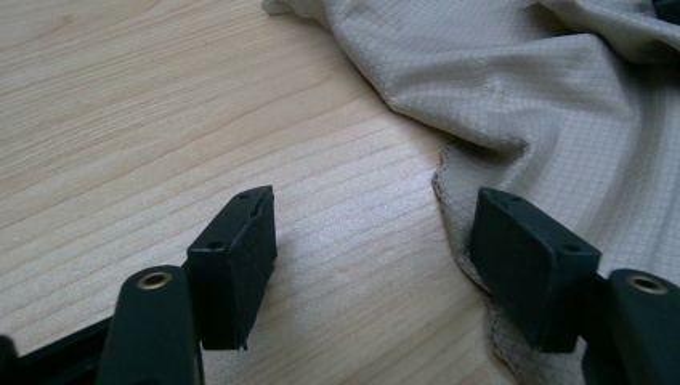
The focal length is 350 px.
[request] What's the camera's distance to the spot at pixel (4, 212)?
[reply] Somewhere near 11.3 cm.
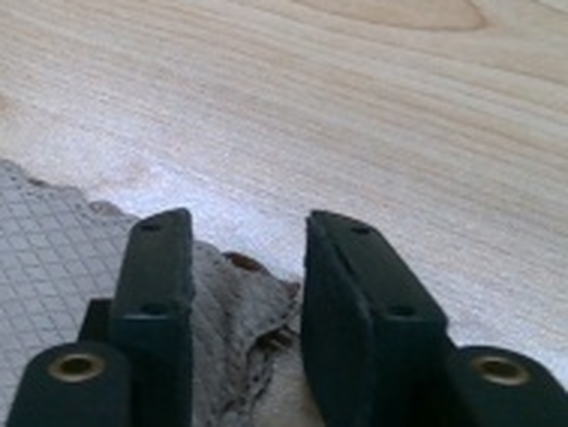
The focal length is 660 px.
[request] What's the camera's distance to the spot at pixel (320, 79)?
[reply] Somewhere near 13.4 cm.
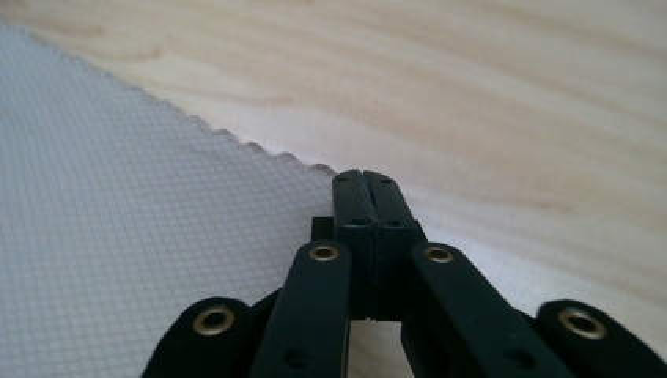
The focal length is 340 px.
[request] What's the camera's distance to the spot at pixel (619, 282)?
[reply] Somewhere near 11.0 cm.
